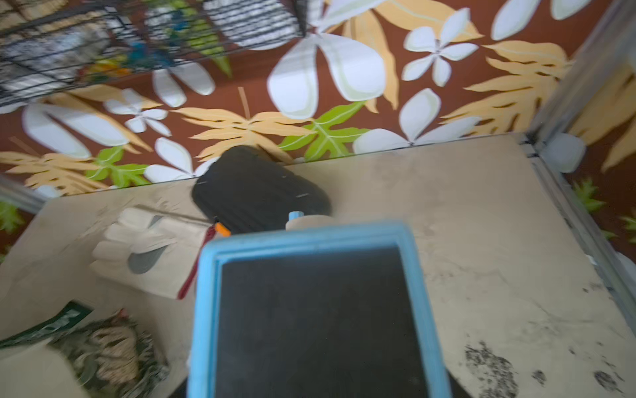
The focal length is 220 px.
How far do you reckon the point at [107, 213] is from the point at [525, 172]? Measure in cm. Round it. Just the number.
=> 85
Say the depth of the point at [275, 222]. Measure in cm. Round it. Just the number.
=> 33
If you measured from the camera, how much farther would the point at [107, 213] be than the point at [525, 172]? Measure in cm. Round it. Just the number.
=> 16
